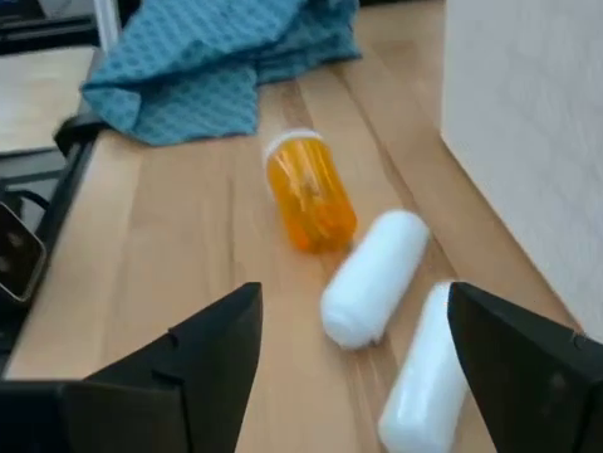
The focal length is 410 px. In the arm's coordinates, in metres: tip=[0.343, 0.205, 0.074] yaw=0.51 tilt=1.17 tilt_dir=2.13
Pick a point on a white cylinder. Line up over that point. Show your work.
White cylinder: pixel (364, 291)
Where the gripper would land: (364, 420)
Gap right in the image ≈ 0.005 m
Gap up in the image ≈ 0.048 m
Image right, in the arm's axes = (cos(yaw), sin(yaw)) = (cos(0.51), sin(0.51)) = (0.873, 0.488)
Image up, in the arm's axes = (-sin(yaw), cos(yaw)) = (-0.488, 0.873)
Move = gap right × image right + gap up × image up = 0.005 × (0.873, 0.488) + 0.048 × (-0.488, 0.873) = (-0.019, 0.044) m
New position = tip + move = (0.343, 0.205) + (-0.019, 0.044) = (0.324, 0.249) m
Distance to move = √((-0.019)² + 0.044²) = 0.048 m
Lined up before moving (within 0.02 m)? 0.048 ≥ 0.02, so no
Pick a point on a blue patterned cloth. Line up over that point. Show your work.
Blue patterned cloth: pixel (200, 49)
Where the gripper would land: (364, 420)
Gap right in the image ≈ -0.116 m
Gap up in the image ≈ 0.301 m
Image right, in the arm's axes = (cos(yaw), sin(yaw)) = (cos(0.51), sin(0.51)) = (0.873, 0.488)
Image up, in the arm's axes = (-sin(yaw), cos(yaw)) = (-0.488, 0.873)
Move = gap right × image right + gap up × image up = -0.116 × (0.873, 0.488) + 0.301 × (-0.488, 0.873) = (-0.248, 0.206) m
New position = tip + move = (0.343, 0.205) + (-0.248, 0.206) = (0.095, 0.411) m
Distance to move = √((-0.248)² + 0.206²) = 0.322 m
Lined up before moving (within 0.02 m)? 0.322 ≥ 0.02, so no
